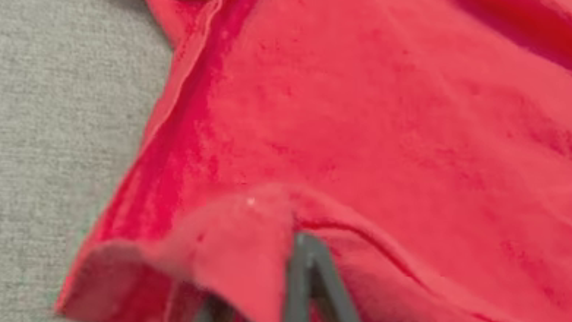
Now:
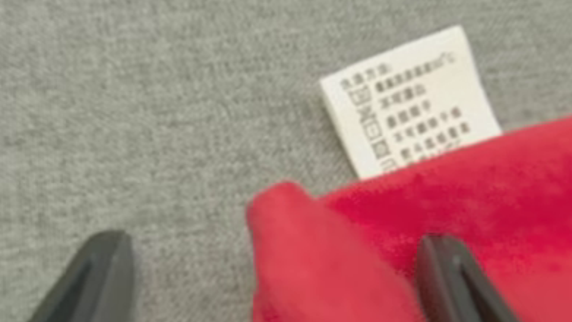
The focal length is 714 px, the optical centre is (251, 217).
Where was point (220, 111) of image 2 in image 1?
[105, 46]
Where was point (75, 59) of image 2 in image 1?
[42, 15]
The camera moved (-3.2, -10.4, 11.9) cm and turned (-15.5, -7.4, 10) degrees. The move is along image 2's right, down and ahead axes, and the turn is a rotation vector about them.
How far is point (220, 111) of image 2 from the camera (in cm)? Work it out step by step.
In image 1: (105, 46)
Lens distortion: small
With the camera's turn undone = (105, 46) rotated by (15.5, 7.4, -10) degrees = (142, -147)
Shift in y = -147 − 111 = -258 px
Pixels from centre = -147 − 217 = -364 px
Depth = (focal length × move down − pixels from centre × move ahead) ÷ shift = (714 × (-10.4) − (-364) × 11.9) ÷ (-258) = (-7425.6 − (-4331.6)) ÷ (-258) = -3094 ÷ (-258) = 12.0 cm
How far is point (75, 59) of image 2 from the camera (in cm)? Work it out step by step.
In image 1: (42, 15)
Lens distortion: small
With the camera's turn undone = (42, 15) rotated by (15.5, 7.4, -10) degrees = (69, -168)
Shift in y = -168 − 59 = -227 px
Pixels from centre = -168 − 217 = -385 px
Depth = (focal length × move down − pixels from centre × move ahead) ÷ shift = (714 × (-10.4) − (-385) × 11.9) ÷ (-227) = (-7425.6 − (-4581.5)) ÷ (-227) = -2844.1 ÷ (-227) = 12.5 cm
